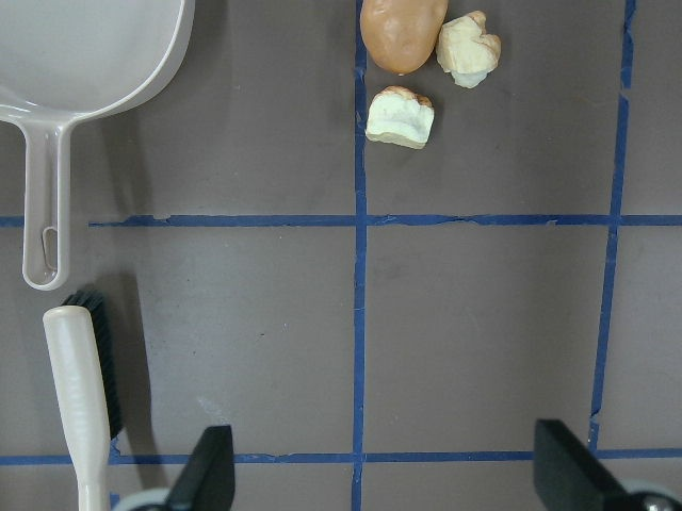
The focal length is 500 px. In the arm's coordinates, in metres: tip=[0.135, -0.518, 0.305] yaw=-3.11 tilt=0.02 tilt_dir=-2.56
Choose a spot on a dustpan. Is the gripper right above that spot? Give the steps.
Dustpan: pixel (81, 61)
Where the gripper would land: (350, 284)
Error right in the image ≈ -0.230 m
Error up in the image ≈ 0.206 m
Image right, in the arm's axes = (cos(yaw), sin(yaw)) = (cos(-3.11), sin(-3.11)) = (-1.000, -0.032)
Image up, in the arm's axes = (-sin(yaw), cos(yaw)) = (0.032, -1.000)
Move = error right × image right + error up × image up = -0.230 × (-1.000, -0.032) + 0.206 × (0.032, -1.000) = (0.237, -0.199) m
New position = tip + move = (0.135, -0.518) + (0.237, -0.199) = (0.372, -0.717) m
Distance to move = √(0.237² + (-0.199)²) = 0.309 m
Lined up (within 0.02 m)? 0.309 ≥ 0.02, so no
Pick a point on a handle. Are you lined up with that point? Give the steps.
Handle: pixel (71, 346)
Where the gripper would land: (350, 284)
Error right in the image ≈ -0.236 m
Error up in the image ≈ -0.038 m
Image right, in the arm's axes = (cos(yaw), sin(yaw)) = (cos(-3.11), sin(-3.11)) = (-1.000, -0.032)
Image up, in the arm's axes = (-sin(yaw), cos(yaw)) = (0.032, -1.000)
Move = error right × image right + error up × image up = -0.236 × (-1.000, -0.032) + (-0.038) × (0.032, -1.000) = (0.235, 0.046) m
New position = tip + move = (0.135, -0.518) + (0.235, 0.046) = (0.370, -0.472) m
Distance to move = √(0.235² + 0.046²) = 0.239 m
Lined up (within 0.02 m)? 0.239 ≥ 0.02, so no
